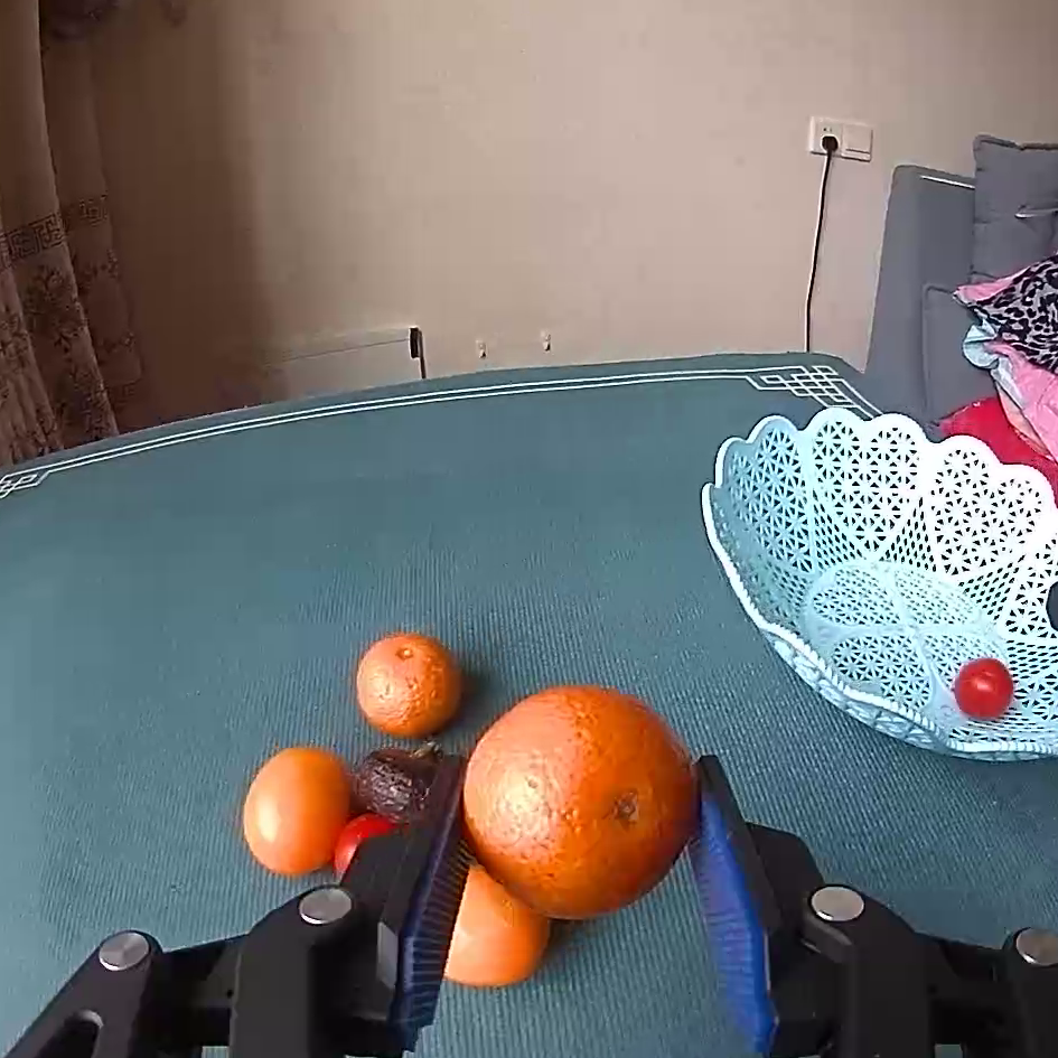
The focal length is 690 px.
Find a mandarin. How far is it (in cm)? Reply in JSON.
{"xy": [409, 685], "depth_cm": 23.9}
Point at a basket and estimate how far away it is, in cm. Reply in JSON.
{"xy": [873, 498], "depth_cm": 34.1}
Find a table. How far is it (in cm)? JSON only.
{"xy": [137, 599], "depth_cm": 30.6}
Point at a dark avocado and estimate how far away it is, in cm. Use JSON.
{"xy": [400, 780], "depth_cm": 19.8}
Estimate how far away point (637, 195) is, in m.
1.249
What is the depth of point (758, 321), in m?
1.504
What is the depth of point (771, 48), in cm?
106.7
